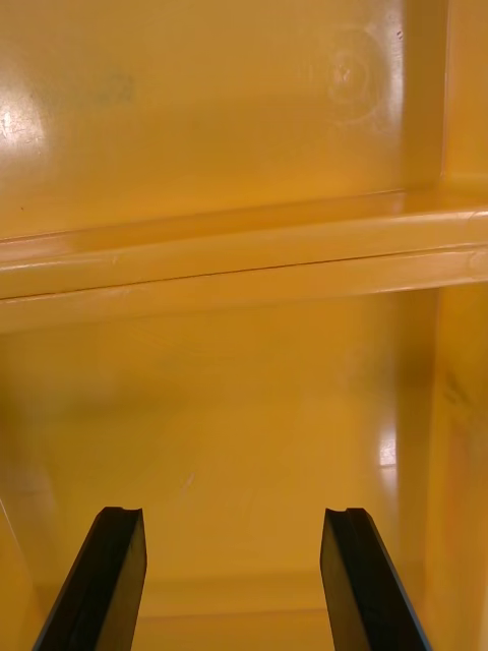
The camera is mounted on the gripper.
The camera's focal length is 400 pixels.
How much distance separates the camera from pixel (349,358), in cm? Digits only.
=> 24.4
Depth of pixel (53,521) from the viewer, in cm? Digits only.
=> 29.1
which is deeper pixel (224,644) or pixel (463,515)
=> pixel (224,644)
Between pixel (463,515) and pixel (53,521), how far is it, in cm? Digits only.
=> 27.5
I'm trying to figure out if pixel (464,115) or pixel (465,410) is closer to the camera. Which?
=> pixel (464,115)
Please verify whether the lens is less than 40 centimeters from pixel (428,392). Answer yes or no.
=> yes
